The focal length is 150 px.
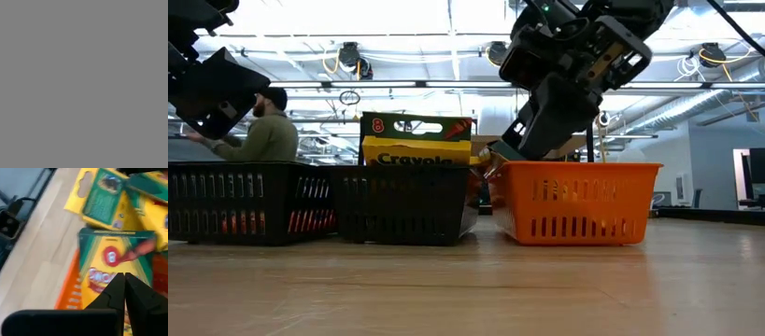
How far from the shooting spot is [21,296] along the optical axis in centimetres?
26.0

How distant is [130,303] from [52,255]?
0.20 meters

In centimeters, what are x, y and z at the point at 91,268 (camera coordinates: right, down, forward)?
(0.7, 1.4, 12.3)

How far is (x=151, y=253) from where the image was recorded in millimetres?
104

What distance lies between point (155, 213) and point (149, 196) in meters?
0.02

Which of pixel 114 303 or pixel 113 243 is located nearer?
pixel 114 303

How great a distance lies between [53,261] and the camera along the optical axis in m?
0.25

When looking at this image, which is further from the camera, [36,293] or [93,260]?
[36,293]

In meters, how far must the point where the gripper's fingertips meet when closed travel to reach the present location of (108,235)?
0.04

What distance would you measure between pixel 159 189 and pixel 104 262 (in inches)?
3.09

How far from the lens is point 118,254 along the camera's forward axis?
0.364 ft

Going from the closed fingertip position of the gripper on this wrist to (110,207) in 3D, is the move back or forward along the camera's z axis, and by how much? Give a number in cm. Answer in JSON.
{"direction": "forward", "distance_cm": 5.6}

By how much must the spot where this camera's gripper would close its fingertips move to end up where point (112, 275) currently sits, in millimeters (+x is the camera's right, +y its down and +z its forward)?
(-7, -1, 7)

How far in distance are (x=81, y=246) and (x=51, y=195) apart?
9.51 inches

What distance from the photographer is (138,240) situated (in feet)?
0.35

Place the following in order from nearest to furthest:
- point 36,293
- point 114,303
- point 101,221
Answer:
point 114,303 → point 101,221 → point 36,293

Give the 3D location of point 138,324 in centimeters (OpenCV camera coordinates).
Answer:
(2.6, 3.4, 6.8)

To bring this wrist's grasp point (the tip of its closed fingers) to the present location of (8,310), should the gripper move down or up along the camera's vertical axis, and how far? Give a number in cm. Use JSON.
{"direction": "down", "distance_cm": 7.5}

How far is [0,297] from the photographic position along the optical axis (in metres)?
0.29

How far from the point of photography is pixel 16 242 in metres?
0.33

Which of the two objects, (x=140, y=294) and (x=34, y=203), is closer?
(x=140, y=294)

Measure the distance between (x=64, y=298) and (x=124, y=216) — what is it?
4.19 inches

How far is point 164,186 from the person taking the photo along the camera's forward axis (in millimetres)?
120

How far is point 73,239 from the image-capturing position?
9.92 inches

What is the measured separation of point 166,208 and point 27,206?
0.994ft

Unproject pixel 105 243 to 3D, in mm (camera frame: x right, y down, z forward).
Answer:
(17, -6, 117)

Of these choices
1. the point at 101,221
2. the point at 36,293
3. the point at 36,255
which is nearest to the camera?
the point at 101,221
